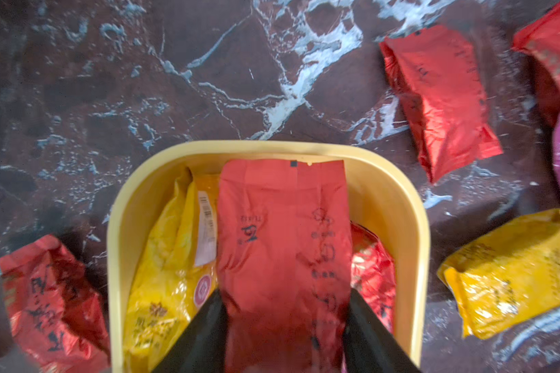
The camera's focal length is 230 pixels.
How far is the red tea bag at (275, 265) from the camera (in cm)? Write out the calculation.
Physical size ≈ 5.2 cm
Edge pixels: (217, 266), (350, 265)
Size in pixels = √((350 - 217)² + (266 - 265)²) = 133 px
Distance from the camera = focal length · physical size / size in pixels = 230 · 5.2 / 133 = 9.0 cm
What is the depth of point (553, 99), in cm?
16.3
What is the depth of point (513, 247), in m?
0.164
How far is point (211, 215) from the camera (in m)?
0.133
